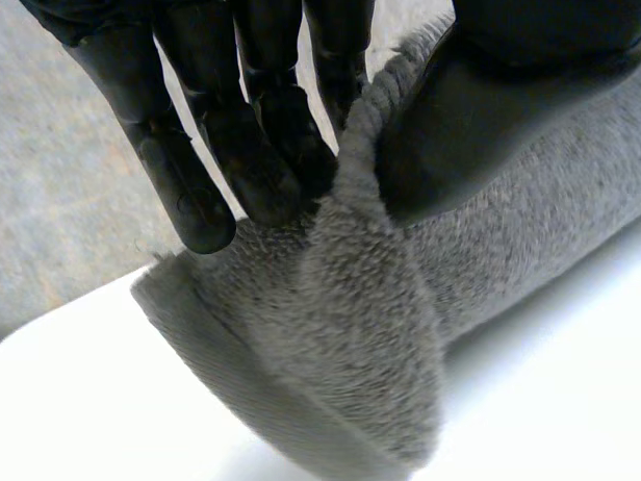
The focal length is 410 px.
[request] What's the camera depth reading for pixel (100,257)?
1) 58.7 cm
2) 40.6 cm
3) 28.1 cm
4) 19.4 cm
[reply] 1) 58.7 cm
[request] So how far is pixel (133,264) from pixel (7,394)?
1) 34.5 cm
2) 24.5 cm
[reply] 2) 24.5 cm
[request] At what distance from the camera does pixel (133,264) appear?
1) 118.0 cm
2) 60.9 cm
[reply] 2) 60.9 cm
[request] How much depth separates pixel (7,394) from pixel (25,251)?
1) 33.2 cm
2) 15.4 cm
3) 72.0 cm
[reply] 2) 15.4 cm
[request] So how far away from us is pixel (53,184) in this picture?
1) 109.6 cm
2) 54.3 cm
[reply] 2) 54.3 cm
